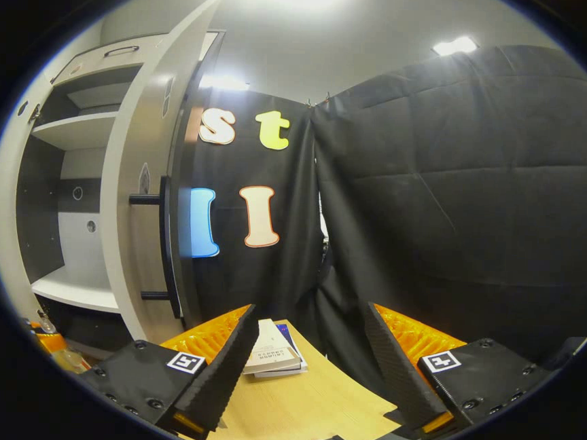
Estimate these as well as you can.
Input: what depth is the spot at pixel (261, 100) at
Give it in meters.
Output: 1.035 m.
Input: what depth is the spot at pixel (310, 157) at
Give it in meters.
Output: 1.108 m.
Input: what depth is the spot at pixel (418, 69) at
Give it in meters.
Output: 0.548 m.
